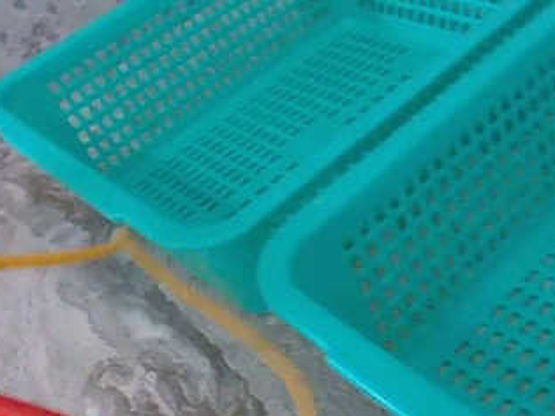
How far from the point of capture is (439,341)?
0.354 m

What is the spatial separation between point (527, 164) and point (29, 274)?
333mm

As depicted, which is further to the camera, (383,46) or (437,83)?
(383,46)

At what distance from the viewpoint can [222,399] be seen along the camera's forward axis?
0.364m

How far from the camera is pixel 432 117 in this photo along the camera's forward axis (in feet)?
1.080

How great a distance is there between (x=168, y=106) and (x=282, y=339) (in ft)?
0.772

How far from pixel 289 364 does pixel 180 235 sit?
108mm

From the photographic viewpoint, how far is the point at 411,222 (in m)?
0.329

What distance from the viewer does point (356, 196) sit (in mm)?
303

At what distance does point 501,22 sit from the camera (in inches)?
14.76

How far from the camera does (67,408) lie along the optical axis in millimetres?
382

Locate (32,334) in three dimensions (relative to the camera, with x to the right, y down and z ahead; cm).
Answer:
(-15.8, 8.1, 43.4)

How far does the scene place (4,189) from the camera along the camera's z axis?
0.564 m

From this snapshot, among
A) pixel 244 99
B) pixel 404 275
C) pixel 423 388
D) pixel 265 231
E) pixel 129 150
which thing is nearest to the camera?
pixel 423 388

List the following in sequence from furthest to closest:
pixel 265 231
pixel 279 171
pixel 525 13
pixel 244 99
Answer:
pixel 244 99
pixel 279 171
pixel 525 13
pixel 265 231

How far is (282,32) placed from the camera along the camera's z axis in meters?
0.593

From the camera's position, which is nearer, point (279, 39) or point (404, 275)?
point (404, 275)

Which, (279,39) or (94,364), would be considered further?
(279,39)

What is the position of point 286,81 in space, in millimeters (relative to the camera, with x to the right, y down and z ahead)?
(7, -102, 576)

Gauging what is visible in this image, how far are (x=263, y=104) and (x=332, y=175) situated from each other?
0.810 feet

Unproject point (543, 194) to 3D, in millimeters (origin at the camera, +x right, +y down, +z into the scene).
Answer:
(149, -7, 390)

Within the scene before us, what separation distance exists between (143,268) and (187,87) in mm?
165

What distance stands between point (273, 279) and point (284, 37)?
363 mm
